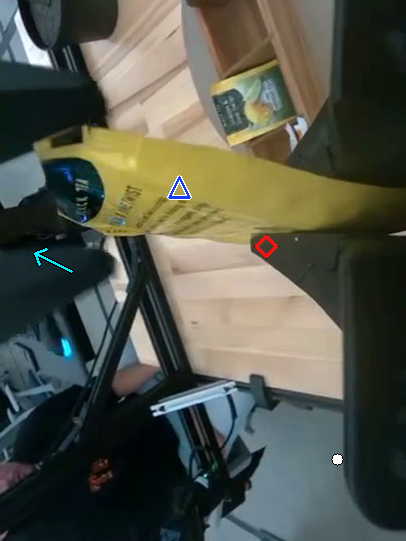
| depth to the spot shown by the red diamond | 9cm |
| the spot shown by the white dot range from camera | 164cm |
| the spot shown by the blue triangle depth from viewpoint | 6cm |
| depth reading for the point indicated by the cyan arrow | 7cm |
